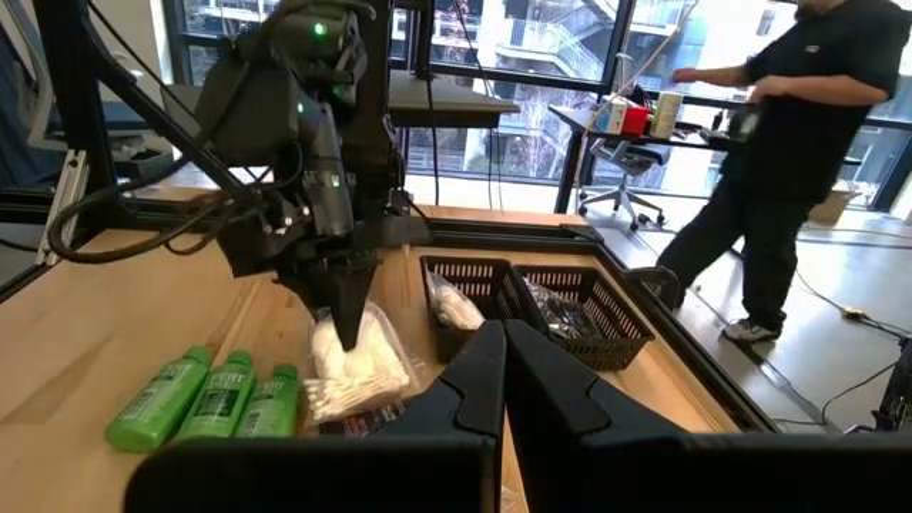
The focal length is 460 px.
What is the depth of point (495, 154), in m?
3.60
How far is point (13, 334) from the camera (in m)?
0.43
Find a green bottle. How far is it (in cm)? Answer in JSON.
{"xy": [150, 418], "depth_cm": 33.6}
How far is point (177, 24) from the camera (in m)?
3.12
